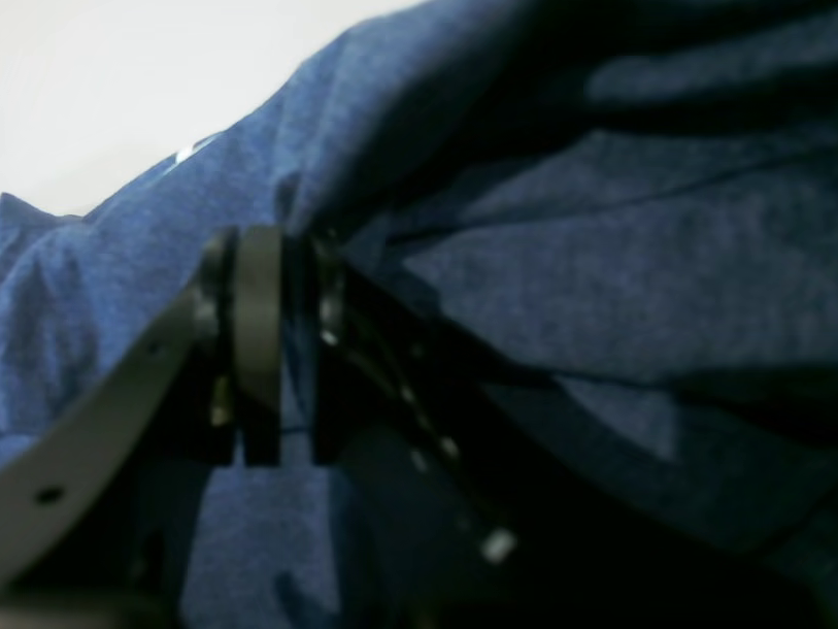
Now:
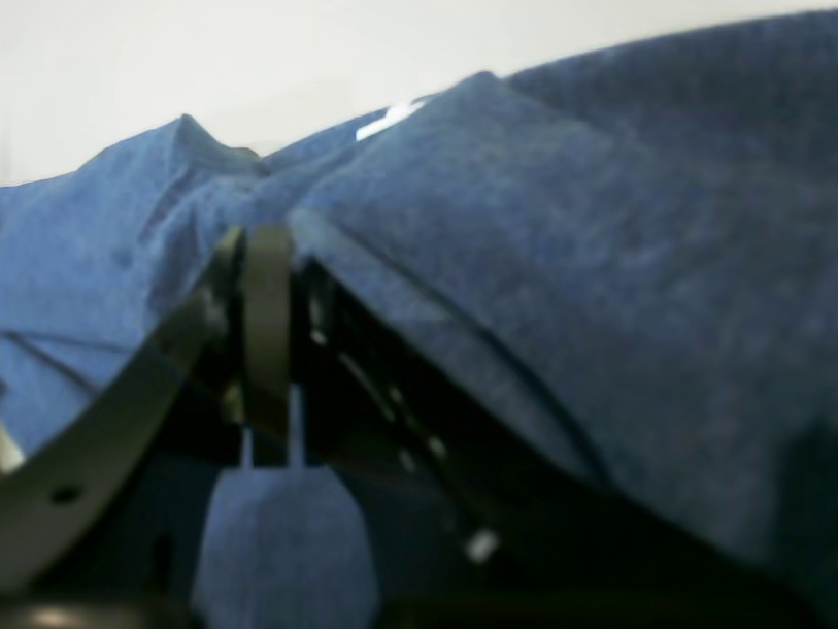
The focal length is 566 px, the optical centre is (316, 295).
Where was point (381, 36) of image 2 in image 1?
[158, 96]
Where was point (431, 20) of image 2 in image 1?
[193, 77]
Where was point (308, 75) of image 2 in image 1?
[104, 139]
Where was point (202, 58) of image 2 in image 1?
[0, 143]
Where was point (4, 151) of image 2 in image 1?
out of view
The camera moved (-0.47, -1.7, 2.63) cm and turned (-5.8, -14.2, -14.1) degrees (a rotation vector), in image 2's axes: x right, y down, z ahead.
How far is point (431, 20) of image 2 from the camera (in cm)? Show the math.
Same point in image 1: (193, 77)
Lens distortion: small
Corrected for the turn = (193, 77) rotated by (5.8, 14.2, 14.1) degrees = (397, 4)
Parallax in x = 397 - 431 = -34 px
Pixels from centre = 397 - 316 = 81 px
Depth = (focal length * move right - pixels from centre * move ahead) / parallax = (566 * (-0.47) - 81 * 2.63) / (-34) = (-266.02 - 213.03) / (-34) = -479.05 / (-34) = 14.1 cm
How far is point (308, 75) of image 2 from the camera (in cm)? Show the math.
Same point in image 1: (104, 139)
Lens distortion: small
Corrected for the turn = (104, 139) rotated by (5.8, 14.2, 14.1) degrees = (297, 55)
Parallax in y = 55 - 75 = -20 px
Pixels from centre = 55 - 295 = -240 px
Depth = (focal length * move down - pixels from centre * move ahead) / parallax = (566 * (-1.7) - (-240) * 2.63) / (-20) = (-962.2 - (-631.2)) / (-20) = -331 / (-20) = 16.6 cm
